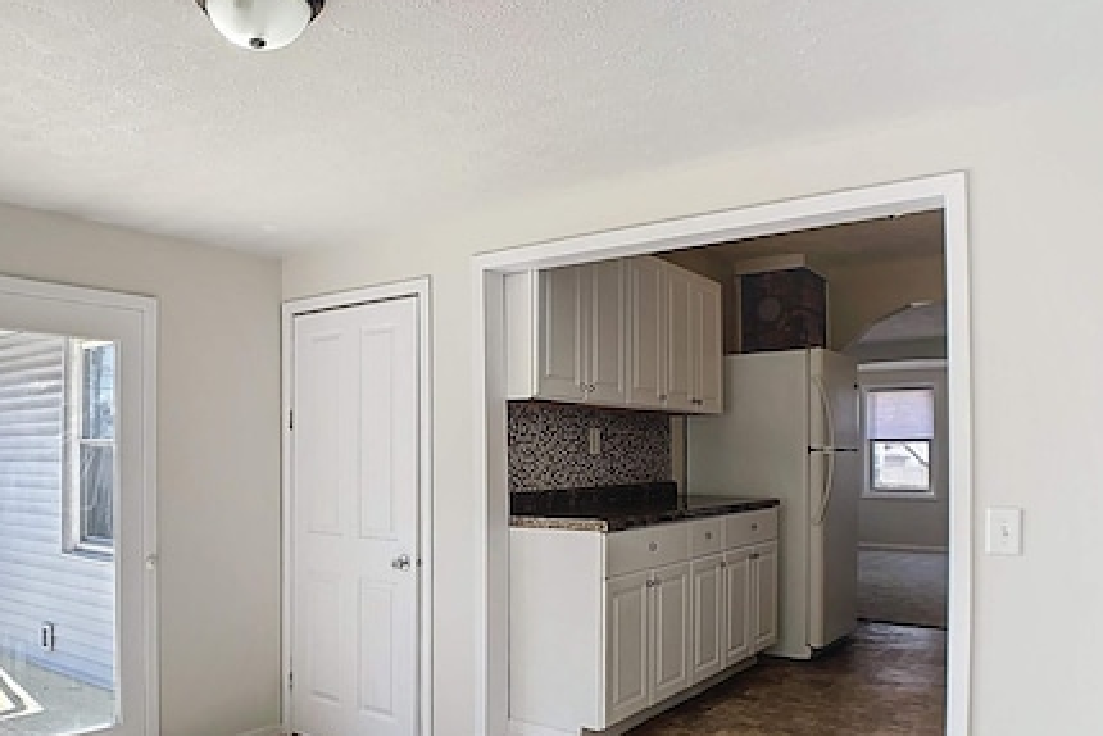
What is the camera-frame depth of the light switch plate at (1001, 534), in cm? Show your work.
Edges: (1003, 506), (1003, 556)
Physical span parallel to the image plane ≈ 13.9 cm
Span in the image = 556 - 506 = 50 px
Focal length ≈ 920 px
Depth = focal length × physical span / span in the image = 920 × 13.9 / 50 = 255.8 cm
